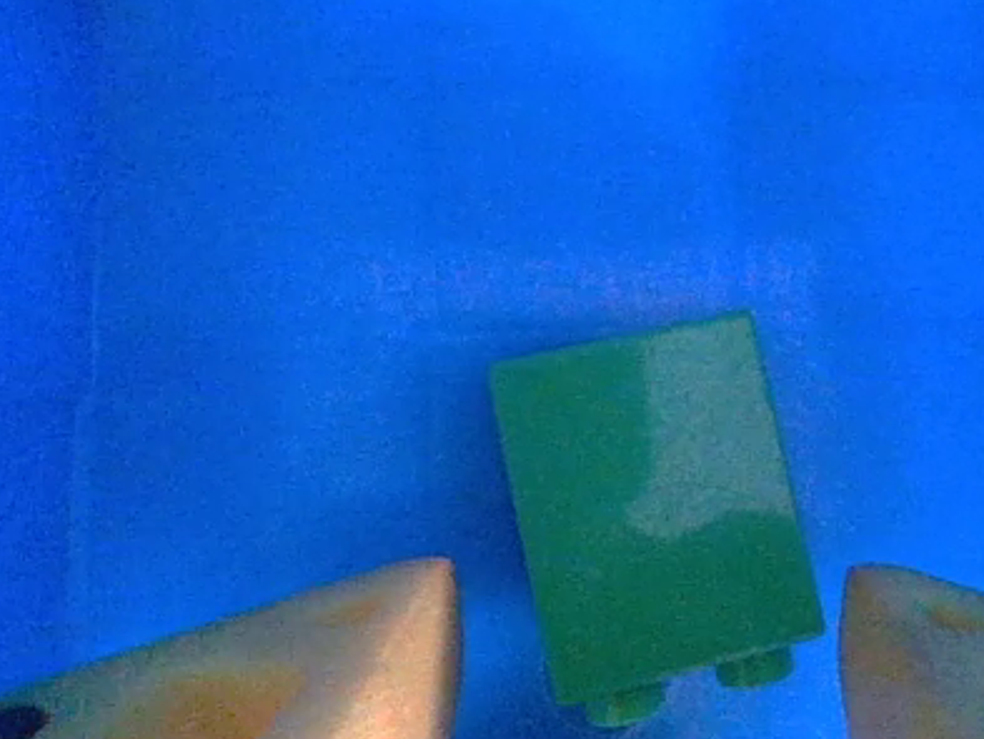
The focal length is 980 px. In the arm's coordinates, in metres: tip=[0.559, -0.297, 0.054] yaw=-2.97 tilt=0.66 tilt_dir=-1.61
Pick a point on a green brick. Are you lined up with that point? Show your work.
Green brick: pixel (649, 512)
Going straight down, the gripper lands at: (629, 592)
Offset right in the picture ≈ 0.003 m
Offset up in the picture ≈ 0.009 m
Picture right, in the arm's axes = (cos(yaw), sin(yaw)) = (cos(-2.97), sin(-2.97)) = (-0.985, -0.171)
Picture up, in the arm's axes = (-sin(yaw), cos(yaw)) = (0.171, -0.985)
Move = offset right * picture right + offset up * picture up = 0.003 * (-0.985, -0.171) + 0.009 * (0.171, -0.985) = (-0.001, -0.009) m
New position = tip + move = (0.559, -0.297) + (-0.001, -0.009) = (0.558, -0.306) m
Distance to move = sqrt((-0.001)^2 + (-0.009)^2) = 0.009 m
Lined up (within 0.02 m)? 0.009 < 0.02, so yes
